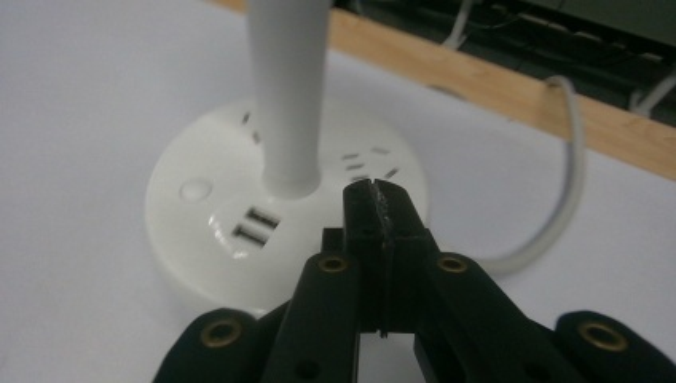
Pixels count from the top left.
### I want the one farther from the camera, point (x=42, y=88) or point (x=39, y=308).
point (x=42, y=88)

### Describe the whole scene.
A black two-fingered gripper points at a round white base with a thick white stem rising from it. The base has two USB ports, socket slots and a round button, and it sits on a white surface. A pale cord curves away to the right, towards a light wooden edge with a darker area beyond.

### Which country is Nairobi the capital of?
Kenya

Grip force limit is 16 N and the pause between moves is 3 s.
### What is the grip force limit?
16 N

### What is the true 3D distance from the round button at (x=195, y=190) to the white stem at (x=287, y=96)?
60 mm

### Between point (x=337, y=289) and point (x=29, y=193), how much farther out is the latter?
95 mm

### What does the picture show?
A black gripper in front of a round white power base with USB ports, sockets and an upright stem, on a white surface.

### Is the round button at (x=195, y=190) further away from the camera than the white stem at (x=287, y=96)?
yes

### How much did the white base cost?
I can't tell its price from the photo.

